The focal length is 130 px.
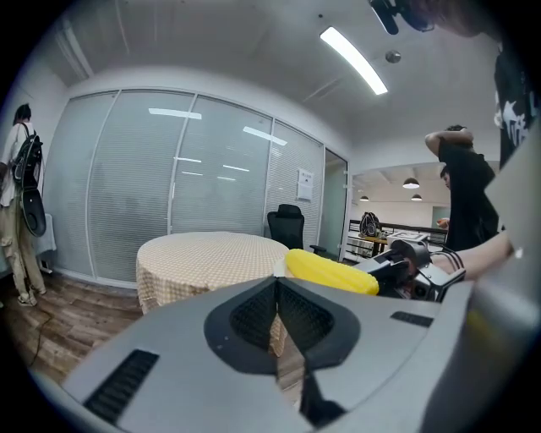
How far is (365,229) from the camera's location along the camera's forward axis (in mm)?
1703

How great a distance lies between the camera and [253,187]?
1499 mm

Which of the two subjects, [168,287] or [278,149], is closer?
[168,287]

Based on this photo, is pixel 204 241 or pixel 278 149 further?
pixel 278 149

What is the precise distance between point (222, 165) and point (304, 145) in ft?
4.32

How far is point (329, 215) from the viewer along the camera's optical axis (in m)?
2.42

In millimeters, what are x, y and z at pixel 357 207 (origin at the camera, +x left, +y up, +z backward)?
(-1973, 201, -2634)

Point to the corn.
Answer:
(330,271)

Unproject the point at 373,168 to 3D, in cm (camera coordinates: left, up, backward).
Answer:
(-204.7, 96.3, -209.6)

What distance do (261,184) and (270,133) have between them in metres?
0.74

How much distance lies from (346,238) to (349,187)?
3.624ft

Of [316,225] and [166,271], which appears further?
[316,225]

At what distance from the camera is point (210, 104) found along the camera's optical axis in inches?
44.72

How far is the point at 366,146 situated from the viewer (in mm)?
2185

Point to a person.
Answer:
(16, 212)

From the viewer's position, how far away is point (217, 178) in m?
1.29

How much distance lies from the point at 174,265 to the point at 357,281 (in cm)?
61.3

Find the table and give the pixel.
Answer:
(203,254)

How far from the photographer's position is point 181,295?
1.115 feet

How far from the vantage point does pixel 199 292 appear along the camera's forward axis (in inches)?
14.07
